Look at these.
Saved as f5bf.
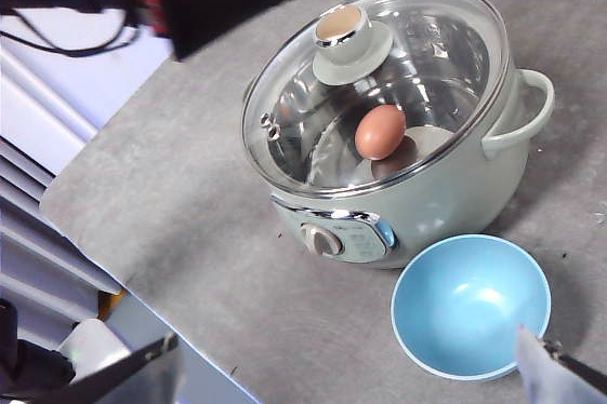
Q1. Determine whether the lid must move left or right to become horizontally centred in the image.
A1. left

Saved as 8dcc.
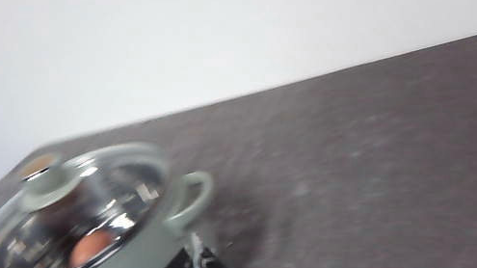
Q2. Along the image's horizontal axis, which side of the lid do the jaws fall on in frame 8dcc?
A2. right

